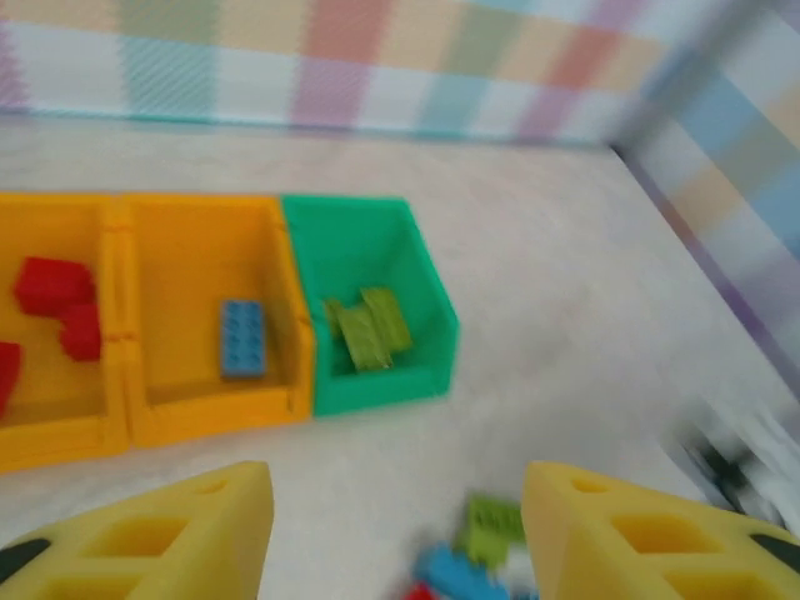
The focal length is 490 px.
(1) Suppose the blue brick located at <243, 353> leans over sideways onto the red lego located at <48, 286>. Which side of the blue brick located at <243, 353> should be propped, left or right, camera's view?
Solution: Left
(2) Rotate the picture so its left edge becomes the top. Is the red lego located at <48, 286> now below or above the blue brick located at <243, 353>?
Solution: Above
